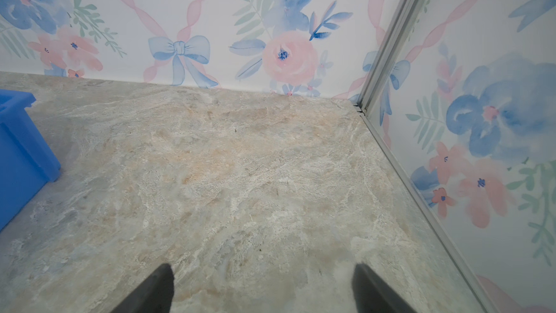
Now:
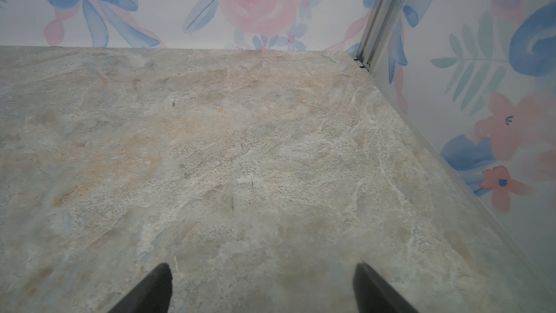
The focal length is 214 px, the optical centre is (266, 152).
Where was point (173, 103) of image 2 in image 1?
[235, 130]
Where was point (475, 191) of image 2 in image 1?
[429, 203]
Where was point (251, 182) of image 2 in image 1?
[287, 182]
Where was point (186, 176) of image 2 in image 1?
[250, 175]
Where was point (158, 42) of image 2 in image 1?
[216, 83]
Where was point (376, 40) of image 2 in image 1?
[372, 94]
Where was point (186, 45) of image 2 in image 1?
[236, 87]
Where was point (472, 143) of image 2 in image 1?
[427, 171]
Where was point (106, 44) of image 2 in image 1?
[182, 83]
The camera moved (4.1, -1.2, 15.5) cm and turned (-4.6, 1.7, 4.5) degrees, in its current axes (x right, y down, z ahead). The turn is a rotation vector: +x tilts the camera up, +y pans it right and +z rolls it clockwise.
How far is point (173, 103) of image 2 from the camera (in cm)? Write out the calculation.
Same point in image 1: (235, 130)
Lens distortion: small
With the camera's turn undone = (235, 130) rotated by (4.6, -1.7, -4.5) degrees = (226, 115)
Disparity in x = 226 - 173 = 53 px
Pixels from centre = 226 - 266 = -40 px
Depth = (focal length * move right - pixels from centre * move ahead) / disparity = (214 * 4.1 - (-40) * 15.5) / 53 = (877.4 - (-620)) / 53 = 1497.4 / 53 = 28.3 cm
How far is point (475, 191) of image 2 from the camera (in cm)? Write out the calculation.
Same point in image 1: (429, 203)
Lens distortion: small
With the camera's turn undone = (429, 203) rotated by (4.6, -1.7, -4.5) degrees = (420, 172)
Disparity in x = 420 - 475 = -55 px
Pixels from centre = 420 - 266 = 154 px
Depth = (focal length * move right - pixels from centre * move ahead) / disparity = (214 * 4.1 - 154 * 15.5) / (-55) = (877.4 - 2387) / (-55) = -1509.6 / (-55) = 27.4 cm
